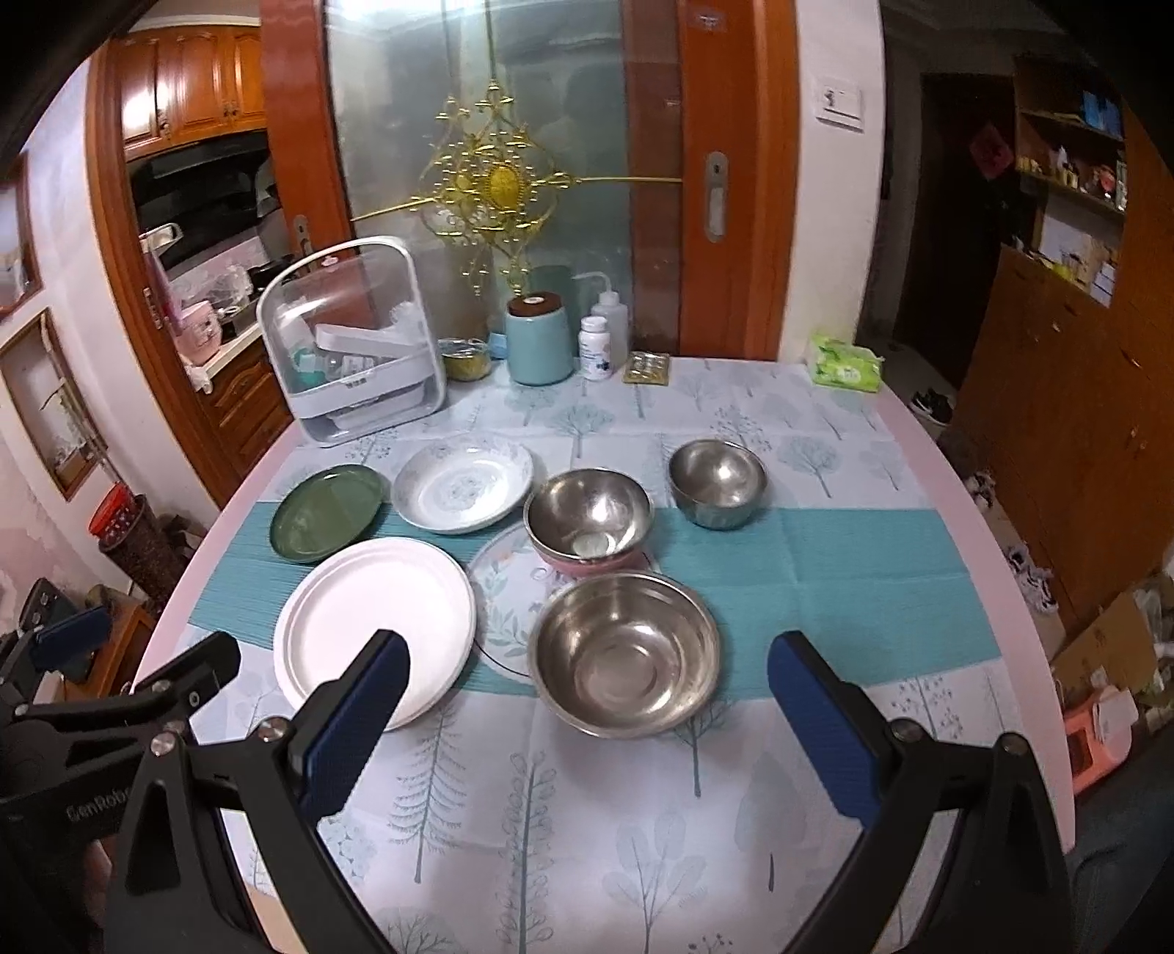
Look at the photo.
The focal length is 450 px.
### If you had to point to where the green tissue pack is, would you point left or right of centre?
right

### Which vertical edge of the frame is the closest one to the green tissue pack, right or left?
right

